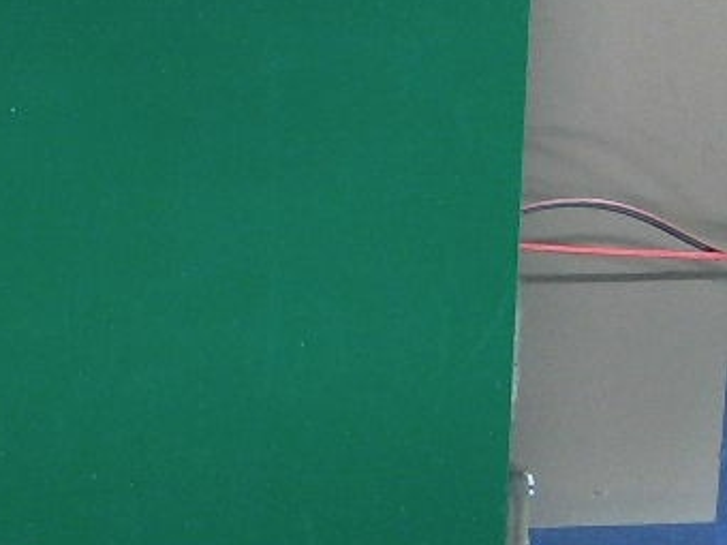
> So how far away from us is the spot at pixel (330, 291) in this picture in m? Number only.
0.212
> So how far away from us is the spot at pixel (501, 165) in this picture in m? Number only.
0.213
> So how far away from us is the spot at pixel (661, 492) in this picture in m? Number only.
0.319
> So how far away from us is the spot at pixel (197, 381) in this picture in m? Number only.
0.211
